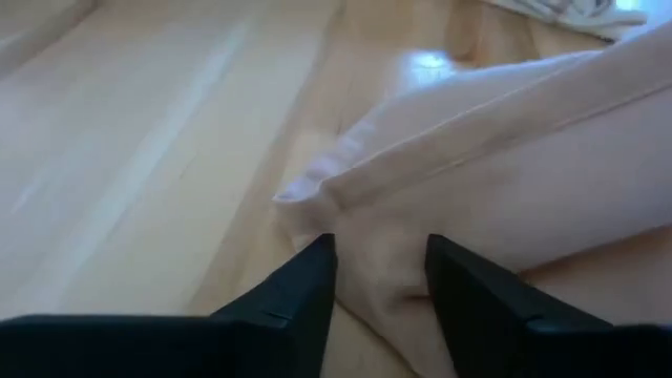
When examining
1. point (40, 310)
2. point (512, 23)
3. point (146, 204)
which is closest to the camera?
point (40, 310)

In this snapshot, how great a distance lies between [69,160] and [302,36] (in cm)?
12.4

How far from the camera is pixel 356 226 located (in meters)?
0.113

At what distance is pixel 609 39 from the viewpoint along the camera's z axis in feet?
0.792

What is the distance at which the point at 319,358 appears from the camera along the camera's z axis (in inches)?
3.28

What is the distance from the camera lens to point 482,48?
209mm

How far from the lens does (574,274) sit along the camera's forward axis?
0.112 meters

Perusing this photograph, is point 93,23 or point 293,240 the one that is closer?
point 293,240

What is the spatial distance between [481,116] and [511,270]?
49mm

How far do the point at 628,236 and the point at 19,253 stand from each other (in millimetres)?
183

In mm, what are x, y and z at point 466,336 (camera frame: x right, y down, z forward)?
(29, 32, 76)

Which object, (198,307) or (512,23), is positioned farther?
(512,23)

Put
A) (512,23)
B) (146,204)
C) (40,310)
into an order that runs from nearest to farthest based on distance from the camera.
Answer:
(40,310) < (146,204) < (512,23)

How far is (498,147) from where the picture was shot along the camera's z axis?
106mm

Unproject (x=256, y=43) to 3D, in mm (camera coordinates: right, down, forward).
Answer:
(-42, -76, 173)

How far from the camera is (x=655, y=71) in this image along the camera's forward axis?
92 millimetres

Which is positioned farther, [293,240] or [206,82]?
[206,82]

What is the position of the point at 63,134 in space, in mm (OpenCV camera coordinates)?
(-101, -21, 123)

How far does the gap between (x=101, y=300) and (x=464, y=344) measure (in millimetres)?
97

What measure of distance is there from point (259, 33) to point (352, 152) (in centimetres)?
9.9

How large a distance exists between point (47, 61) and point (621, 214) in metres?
0.221

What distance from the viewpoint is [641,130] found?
9.7 centimetres

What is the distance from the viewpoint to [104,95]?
5.39 inches
